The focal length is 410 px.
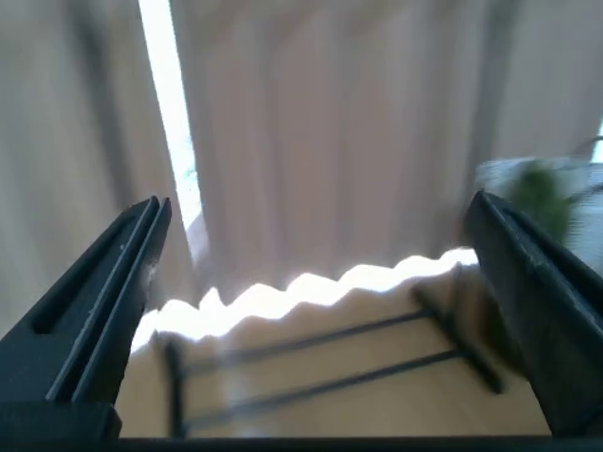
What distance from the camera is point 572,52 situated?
120.0 cm

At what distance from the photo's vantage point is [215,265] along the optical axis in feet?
3.990

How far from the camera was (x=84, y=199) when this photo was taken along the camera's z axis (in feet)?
3.361

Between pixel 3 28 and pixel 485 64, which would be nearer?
pixel 3 28

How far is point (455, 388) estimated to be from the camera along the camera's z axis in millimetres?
983

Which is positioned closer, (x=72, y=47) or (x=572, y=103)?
(x=72, y=47)

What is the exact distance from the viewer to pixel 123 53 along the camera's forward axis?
0.903 metres

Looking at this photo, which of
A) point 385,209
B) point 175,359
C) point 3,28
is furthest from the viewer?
point 385,209

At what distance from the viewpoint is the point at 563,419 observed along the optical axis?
0.137m

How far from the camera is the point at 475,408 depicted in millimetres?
934

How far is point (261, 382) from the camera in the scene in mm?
989

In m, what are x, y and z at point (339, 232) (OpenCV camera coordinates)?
(0.116, 0.021, 1.274)

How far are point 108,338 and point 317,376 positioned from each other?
93.7cm

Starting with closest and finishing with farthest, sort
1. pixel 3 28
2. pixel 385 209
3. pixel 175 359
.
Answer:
pixel 3 28
pixel 175 359
pixel 385 209

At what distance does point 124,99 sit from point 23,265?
53.5 centimetres

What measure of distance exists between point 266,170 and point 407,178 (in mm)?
426

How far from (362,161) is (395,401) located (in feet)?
2.076

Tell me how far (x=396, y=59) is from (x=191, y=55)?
1.690ft

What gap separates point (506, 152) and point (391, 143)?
408 mm

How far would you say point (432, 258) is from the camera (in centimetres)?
140.4

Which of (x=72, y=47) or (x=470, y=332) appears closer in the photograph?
(x=72, y=47)

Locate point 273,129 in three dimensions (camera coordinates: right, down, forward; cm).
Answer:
(-7.6, -25.2, 107.3)

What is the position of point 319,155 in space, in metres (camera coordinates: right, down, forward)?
(0.048, -0.196, 1.134)
